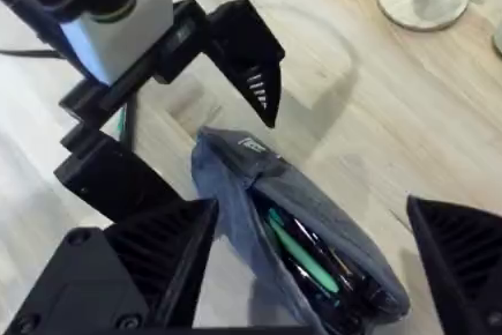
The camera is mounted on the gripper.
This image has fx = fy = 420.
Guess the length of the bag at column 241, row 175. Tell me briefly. Probably 218 mm.
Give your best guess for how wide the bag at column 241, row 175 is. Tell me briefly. The bag at column 241, row 175: about 84 mm.
